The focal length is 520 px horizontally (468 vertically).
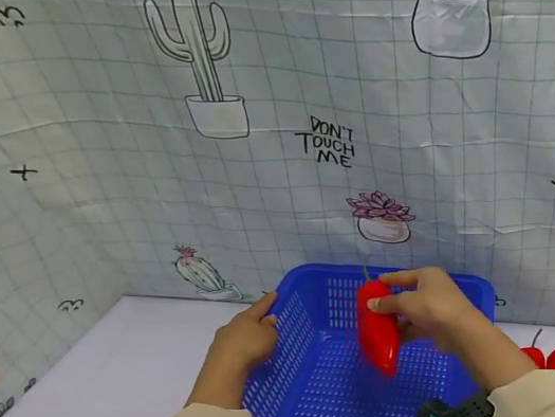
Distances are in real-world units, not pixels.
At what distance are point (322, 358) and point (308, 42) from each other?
1.334 ft

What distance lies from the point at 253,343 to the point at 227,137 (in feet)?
0.81

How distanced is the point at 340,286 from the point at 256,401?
0.21m

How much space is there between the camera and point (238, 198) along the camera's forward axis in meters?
0.65

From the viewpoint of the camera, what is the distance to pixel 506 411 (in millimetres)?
333

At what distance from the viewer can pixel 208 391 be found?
1.426 feet

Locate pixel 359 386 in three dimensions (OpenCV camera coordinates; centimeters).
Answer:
(9.2, 23.7, 59.9)

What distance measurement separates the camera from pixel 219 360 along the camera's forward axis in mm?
475

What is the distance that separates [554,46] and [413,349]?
16.22 inches

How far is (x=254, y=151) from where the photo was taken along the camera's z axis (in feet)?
1.98

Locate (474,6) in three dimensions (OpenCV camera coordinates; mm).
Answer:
(168, -196, 448)

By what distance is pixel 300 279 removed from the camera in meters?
0.65

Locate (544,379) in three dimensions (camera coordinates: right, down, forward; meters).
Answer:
(0.187, 0.135, 0.327)

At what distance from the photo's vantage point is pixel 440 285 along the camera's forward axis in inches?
17.77

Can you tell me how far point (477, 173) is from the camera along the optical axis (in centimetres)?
52.9

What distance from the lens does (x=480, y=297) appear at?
0.58 m

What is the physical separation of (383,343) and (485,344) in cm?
11.6
